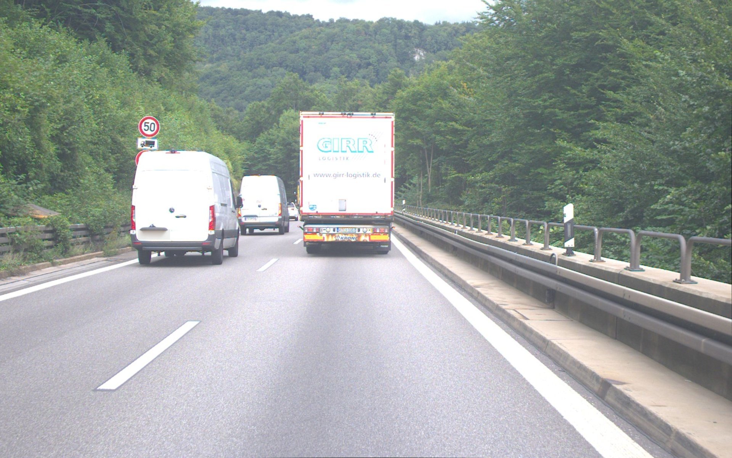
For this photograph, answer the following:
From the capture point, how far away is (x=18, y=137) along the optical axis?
29.3 m

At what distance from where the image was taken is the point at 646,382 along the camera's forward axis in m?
10.4

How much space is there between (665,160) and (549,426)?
90.3 feet

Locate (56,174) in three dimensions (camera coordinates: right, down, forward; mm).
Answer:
(-7951, -1277, 33894)

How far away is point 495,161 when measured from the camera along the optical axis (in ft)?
241

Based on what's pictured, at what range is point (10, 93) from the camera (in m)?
30.0

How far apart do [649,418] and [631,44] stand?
45.2m

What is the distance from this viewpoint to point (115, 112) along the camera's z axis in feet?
146

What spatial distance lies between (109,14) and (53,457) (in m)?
71.9

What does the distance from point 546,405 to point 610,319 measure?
447cm

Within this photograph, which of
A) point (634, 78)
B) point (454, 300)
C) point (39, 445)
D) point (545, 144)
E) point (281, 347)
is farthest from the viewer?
point (545, 144)

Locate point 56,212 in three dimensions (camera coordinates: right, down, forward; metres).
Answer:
(-7.01, -0.26, 29.82)

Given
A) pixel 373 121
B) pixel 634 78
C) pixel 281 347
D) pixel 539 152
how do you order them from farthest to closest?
pixel 539 152
pixel 634 78
pixel 373 121
pixel 281 347

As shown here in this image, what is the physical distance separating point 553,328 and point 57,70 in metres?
25.6

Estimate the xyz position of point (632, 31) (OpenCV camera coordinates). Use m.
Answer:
(10.64, -7.57, 51.64)

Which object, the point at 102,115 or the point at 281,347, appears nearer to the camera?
the point at 281,347

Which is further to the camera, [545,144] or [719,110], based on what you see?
[545,144]

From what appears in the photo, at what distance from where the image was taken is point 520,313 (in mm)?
16492

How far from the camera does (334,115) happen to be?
3436cm

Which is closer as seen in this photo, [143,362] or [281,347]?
[143,362]

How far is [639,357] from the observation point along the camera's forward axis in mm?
11957

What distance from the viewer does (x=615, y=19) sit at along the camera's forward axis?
5477 centimetres

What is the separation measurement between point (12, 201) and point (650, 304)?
20.0 meters
